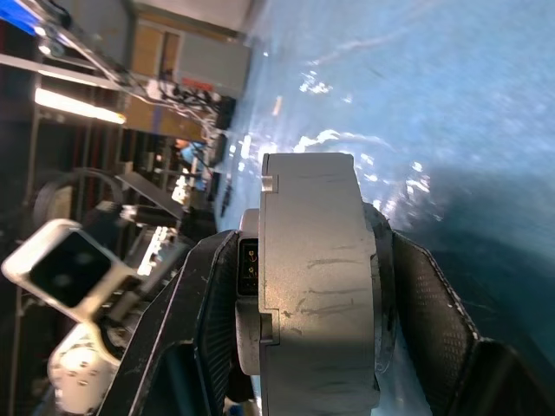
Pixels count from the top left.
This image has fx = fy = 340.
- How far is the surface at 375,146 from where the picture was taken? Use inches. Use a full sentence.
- The distance between the lens and the surface at 375,146 is 6.2 in.
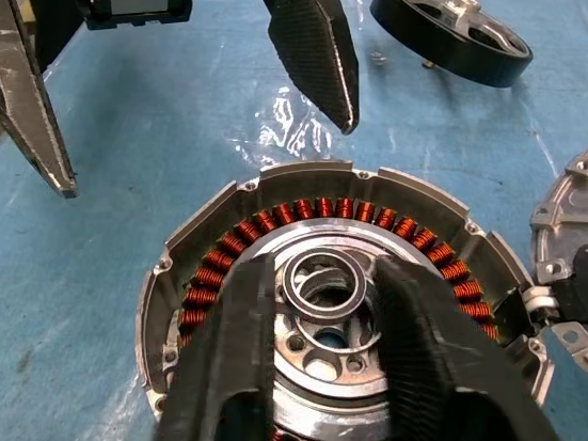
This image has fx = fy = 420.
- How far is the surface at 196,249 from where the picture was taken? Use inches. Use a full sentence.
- The distance between the lens and the surface at 196,249 is 4.3 in.
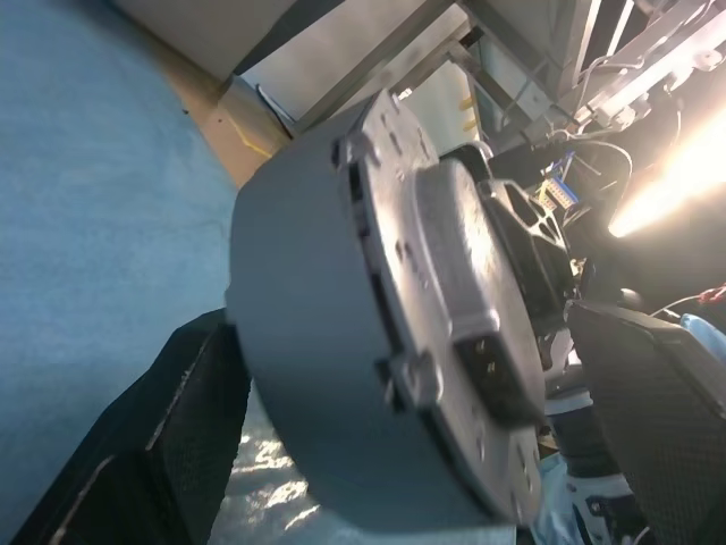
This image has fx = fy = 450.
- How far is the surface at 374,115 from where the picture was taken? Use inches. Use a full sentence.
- The distance between the lens and the surface at 374,115 is 3.2 in.
